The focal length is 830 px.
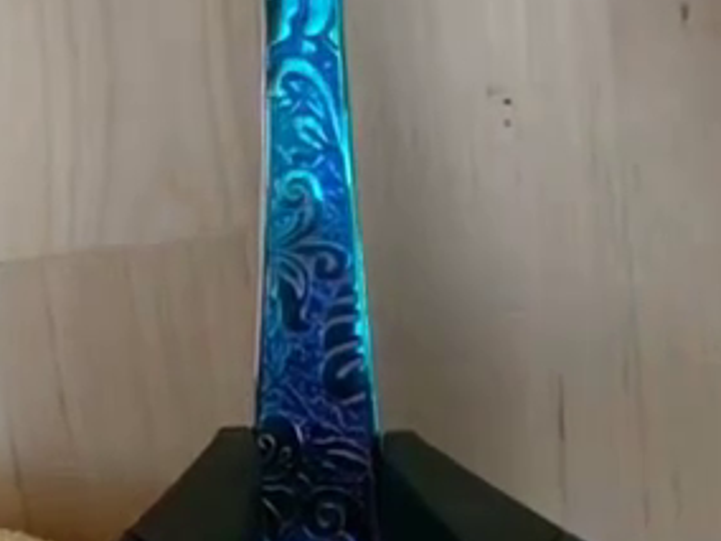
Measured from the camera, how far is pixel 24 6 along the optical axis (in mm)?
116

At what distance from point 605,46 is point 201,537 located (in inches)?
3.34

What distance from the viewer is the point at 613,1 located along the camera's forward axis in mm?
117

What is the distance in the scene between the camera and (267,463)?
99 millimetres

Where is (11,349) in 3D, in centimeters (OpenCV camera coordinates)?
(-5.3, 1.2, 11.8)

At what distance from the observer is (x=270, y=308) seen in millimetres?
102

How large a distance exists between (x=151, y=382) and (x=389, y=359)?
0.116ft

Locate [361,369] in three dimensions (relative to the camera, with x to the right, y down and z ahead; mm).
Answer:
(0, 12, 100)

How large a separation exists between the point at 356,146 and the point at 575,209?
31mm

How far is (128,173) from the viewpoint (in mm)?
117

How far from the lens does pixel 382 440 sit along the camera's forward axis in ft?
0.331

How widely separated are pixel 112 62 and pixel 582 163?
0.221 feet

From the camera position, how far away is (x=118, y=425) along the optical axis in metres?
0.119

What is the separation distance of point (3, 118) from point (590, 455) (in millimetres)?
98

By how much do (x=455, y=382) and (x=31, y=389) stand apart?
0.208ft

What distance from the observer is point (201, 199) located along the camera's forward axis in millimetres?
118

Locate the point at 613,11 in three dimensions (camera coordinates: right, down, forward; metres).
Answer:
(0.033, -0.034, 0.117)

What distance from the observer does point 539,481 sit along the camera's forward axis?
0.120 metres
